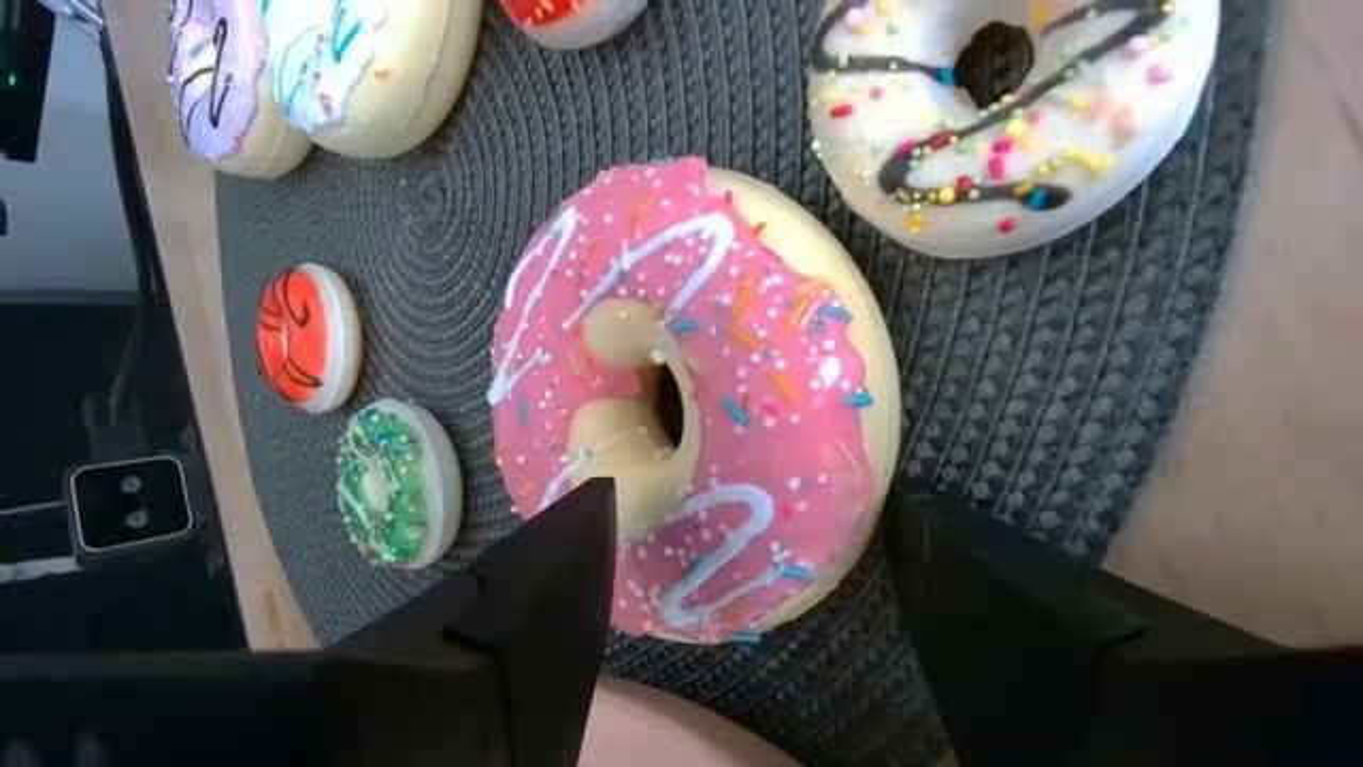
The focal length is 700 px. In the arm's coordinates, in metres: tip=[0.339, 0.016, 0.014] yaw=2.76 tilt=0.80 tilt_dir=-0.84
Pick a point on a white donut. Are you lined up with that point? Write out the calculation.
White donut: pixel (972, 180)
Spot straight below the gripper: (764, 506)
Offset right in the picture ≈ 0.032 m
Offset up in the picture ≈ 0.045 m
Picture right, in the arm's axes = (cos(yaw), sin(yaw)) = (cos(2.76), sin(2.76)) = (-0.928, 0.372)
Picture up, in the arm's axes = (-sin(yaw), cos(yaw)) = (-0.372, -0.928)
Move = offset right × picture right + offset up × picture up = 0.032 × (-0.928, 0.372) + 0.045 × (-0.372, -0.928) = (-0.046, -0.030) m
Goal = tip + move = (0.339, 0.016) + (-0.046, -0.030) = (0.293, -0.014) m
Length of the move = √((-0.046)² + (-0.030)²) = 0.055 m
Lined up (within 0.02 m)? 0.055 ≥ 0.02, so no
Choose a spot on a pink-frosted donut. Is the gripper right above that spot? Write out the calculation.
Pink-frosted donut: pixel (678, 275)
Spot straight below the gripper: (764, 506)
Offset right in the picture ≈ -0.007 m
Offset up in the picture ≈ 0.035 m
Picture right, in the arm's axes = (cos(yaw), sin(yaw)) = (cos(2.76), sin(2.76)) = (-0.928, 0.372)
Picture up, in the arm's axes = (-sin(yaw), cos(yaw)) = (-0.372, -0.928)
Move = offset right × picture right + offset up × picture up = -0.007 × (-0.928, 0.372) + 0.035 × (-0.372, -0.928) = (-0.007, -0.035) m
Goal = tip + move = (0.339, 0.016) + (-0.007, -0.035) = (0.332, -0.019) m
Length of the move = √((-0.007)² + (-0.035)²) = 0.036 m
Lined up (within 0.02 m)? 0.036 ≥ 0.02, so no
